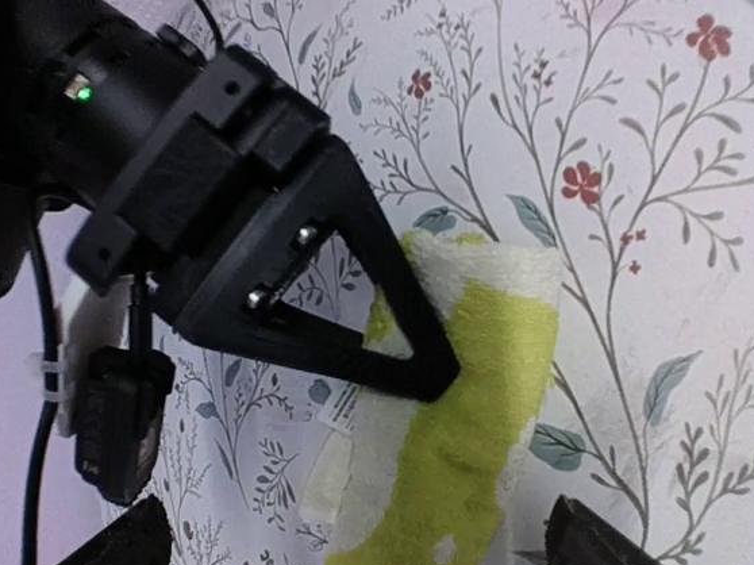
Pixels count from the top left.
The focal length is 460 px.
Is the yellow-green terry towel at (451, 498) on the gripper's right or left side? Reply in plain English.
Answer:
From what I can see, right.
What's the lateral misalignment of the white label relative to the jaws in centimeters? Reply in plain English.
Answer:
Just about 0.9 centimetres left.
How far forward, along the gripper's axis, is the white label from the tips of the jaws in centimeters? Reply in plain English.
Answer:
Close to 10.0 centimetres.
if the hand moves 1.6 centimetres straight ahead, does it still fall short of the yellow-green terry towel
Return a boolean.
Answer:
true
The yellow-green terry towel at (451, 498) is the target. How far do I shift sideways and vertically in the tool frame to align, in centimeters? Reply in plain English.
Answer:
Go 3.2 centimetres right and 3.6 centimetres down.
